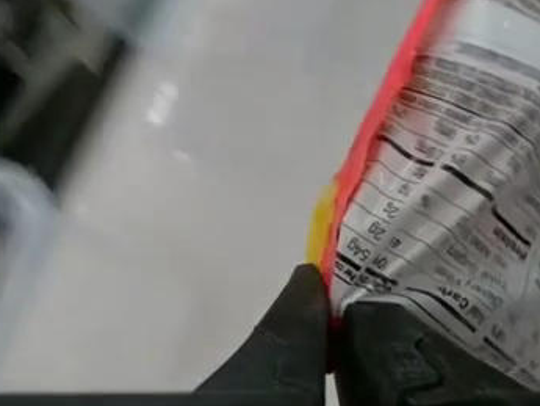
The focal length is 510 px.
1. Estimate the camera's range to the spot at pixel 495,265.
10.2 cm or so.
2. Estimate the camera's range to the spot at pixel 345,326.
8.3 cm or so.
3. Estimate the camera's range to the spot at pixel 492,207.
10.1 cm or so.
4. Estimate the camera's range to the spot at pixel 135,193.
41.6 cm or so.
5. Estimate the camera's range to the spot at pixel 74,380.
37.1 cm or so.
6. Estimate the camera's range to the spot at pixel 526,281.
10.5 cm or so.
